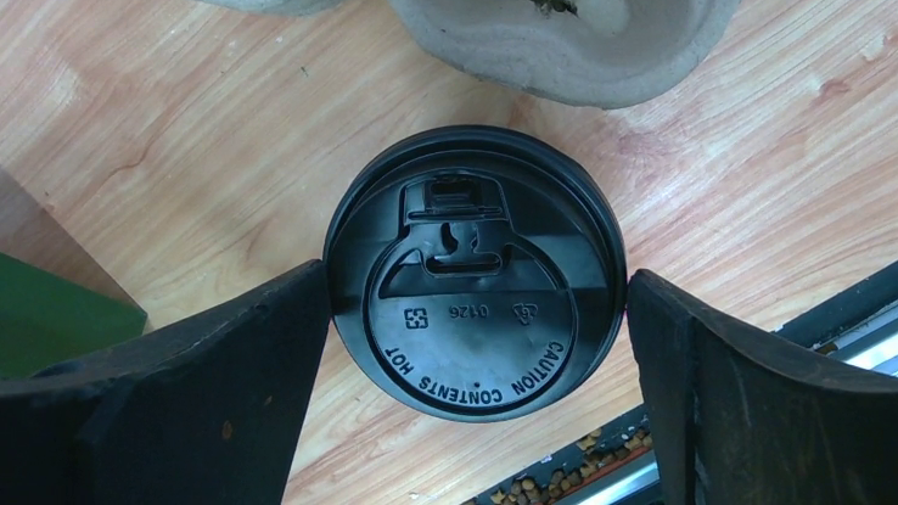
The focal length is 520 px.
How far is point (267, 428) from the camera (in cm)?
10.8
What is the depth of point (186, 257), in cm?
26.4
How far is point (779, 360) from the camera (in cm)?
7.9
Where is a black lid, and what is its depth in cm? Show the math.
Pixel: (476, 256)
Edge pixels: (456, 127), (498, 419)
Size in the image = √((498 − 456)² + (419 − 127)²) = 295 px
True size ≈ 8.4 cm
Distance from the camera = focal length × true size / size in the image = 520 × 8.4 / 295 = 14.8 cm
